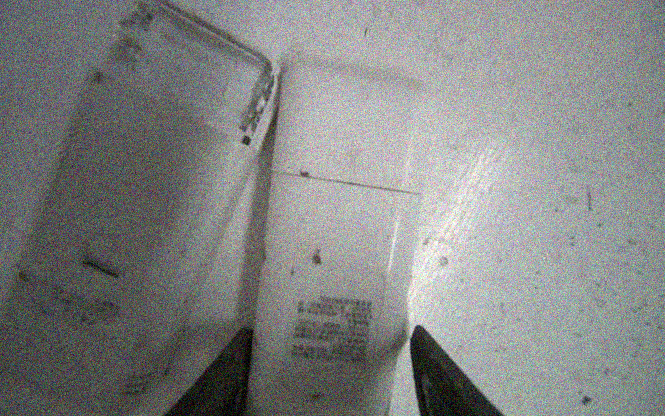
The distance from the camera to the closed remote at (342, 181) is 3 inches.
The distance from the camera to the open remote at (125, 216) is 3 inches.
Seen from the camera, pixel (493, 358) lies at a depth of 4 inches.
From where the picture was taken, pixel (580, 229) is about 4 inches away.
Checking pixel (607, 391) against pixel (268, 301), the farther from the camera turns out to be pixel (607, 391).
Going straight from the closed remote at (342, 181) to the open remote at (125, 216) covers 3 inches.
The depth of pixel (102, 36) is 3 inches.
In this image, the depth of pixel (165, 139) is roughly 3 inches.
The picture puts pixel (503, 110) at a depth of 4 inches.
